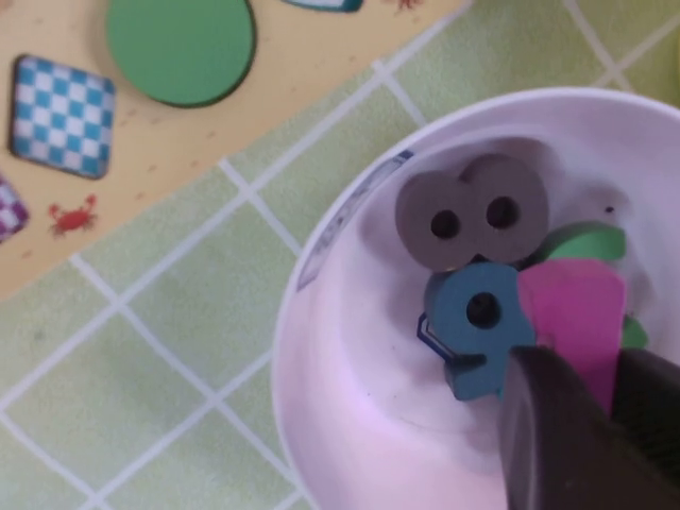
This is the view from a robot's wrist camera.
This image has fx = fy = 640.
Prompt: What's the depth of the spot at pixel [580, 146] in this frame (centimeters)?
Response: roughly 15.9 centimeters

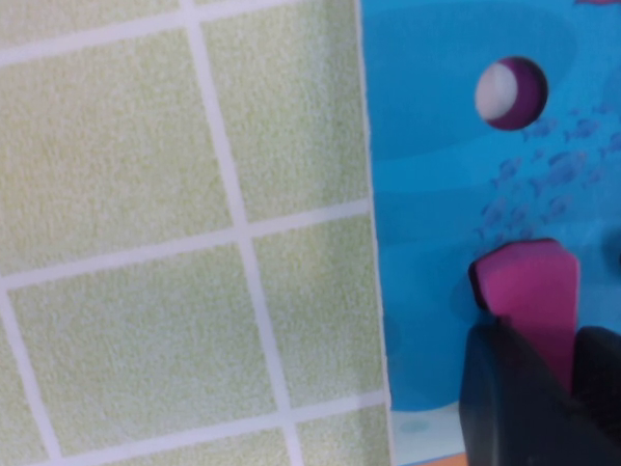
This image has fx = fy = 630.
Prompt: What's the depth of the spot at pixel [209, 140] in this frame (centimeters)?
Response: roughly 11.9 centimeters

